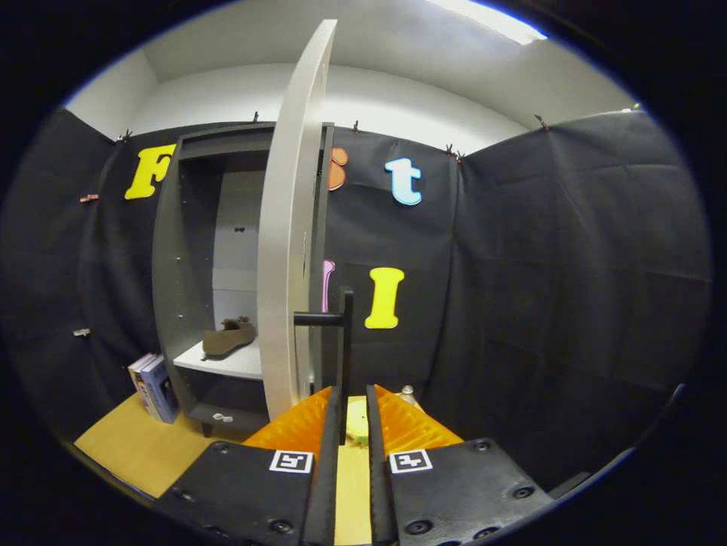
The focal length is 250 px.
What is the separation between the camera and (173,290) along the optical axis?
0.436 meters

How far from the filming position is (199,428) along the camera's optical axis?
461 millimetres

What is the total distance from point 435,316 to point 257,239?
76.8cm

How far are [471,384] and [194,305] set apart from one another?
992 millimetres

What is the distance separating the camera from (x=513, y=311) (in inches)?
27.25

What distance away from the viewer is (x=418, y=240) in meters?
0.979

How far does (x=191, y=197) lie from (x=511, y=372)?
3.562 ft

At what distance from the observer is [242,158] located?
437mm

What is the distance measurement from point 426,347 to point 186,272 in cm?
93.9

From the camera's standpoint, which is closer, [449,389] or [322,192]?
[322,192]

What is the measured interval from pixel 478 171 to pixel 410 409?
42.24 inches

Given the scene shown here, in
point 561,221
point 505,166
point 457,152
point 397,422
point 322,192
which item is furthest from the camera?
point 457,152

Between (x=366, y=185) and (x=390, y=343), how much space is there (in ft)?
2.409

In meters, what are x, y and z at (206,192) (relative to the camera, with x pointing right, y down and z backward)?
(-0.428, -0.261, -0.551)

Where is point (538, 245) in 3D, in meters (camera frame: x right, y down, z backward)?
(0.535, -0.103, -0.621)

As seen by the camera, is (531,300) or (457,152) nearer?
(531,300)

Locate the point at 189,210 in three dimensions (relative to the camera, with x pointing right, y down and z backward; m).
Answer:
(-0.418, -0.180, -0.478)

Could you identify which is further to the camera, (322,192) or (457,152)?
(457,152)

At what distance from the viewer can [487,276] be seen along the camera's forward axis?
0.834 meters

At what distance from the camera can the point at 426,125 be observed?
1019mm

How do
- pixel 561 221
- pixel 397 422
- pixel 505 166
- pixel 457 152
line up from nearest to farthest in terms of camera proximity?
pixel 397 422
pixel 561 221
pixel 505 166
pixel 457 152

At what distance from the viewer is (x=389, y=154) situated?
951 mm

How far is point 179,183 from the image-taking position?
39.9 centimetres
